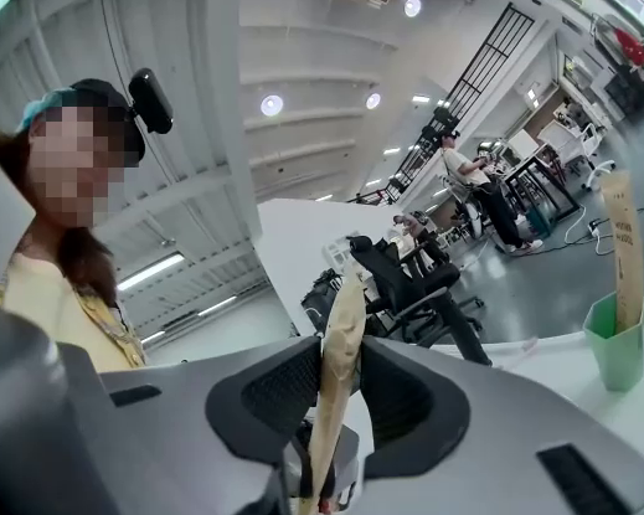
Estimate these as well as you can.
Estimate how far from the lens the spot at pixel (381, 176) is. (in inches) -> 321.3 in from the camera.
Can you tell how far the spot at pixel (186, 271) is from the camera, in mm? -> Somewhere near 3248 mm.
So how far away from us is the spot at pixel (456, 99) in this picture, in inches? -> It's roughly 143.1 in from the lens.
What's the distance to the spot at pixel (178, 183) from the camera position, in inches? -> Roughly 67.0 in from the viewpoint.
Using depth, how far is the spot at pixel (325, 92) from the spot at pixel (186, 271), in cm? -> About 617.0 cm.
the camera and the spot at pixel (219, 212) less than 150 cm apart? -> No.
